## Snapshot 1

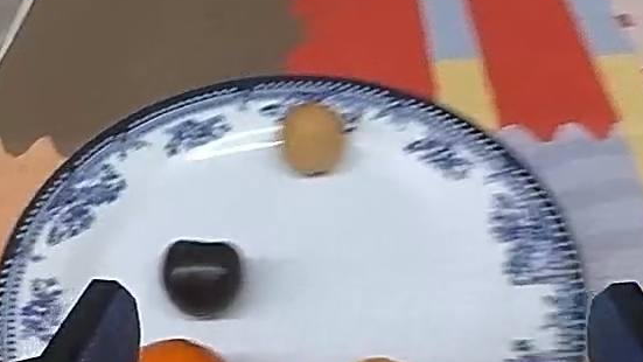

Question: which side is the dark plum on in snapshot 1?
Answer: Left

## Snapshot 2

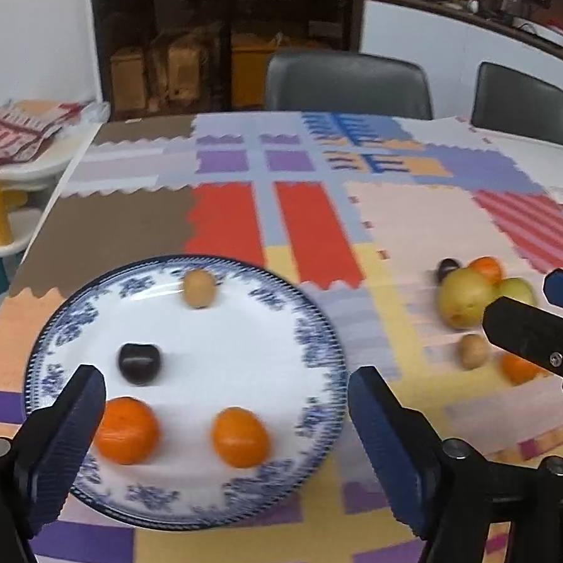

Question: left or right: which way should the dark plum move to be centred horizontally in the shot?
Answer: Right

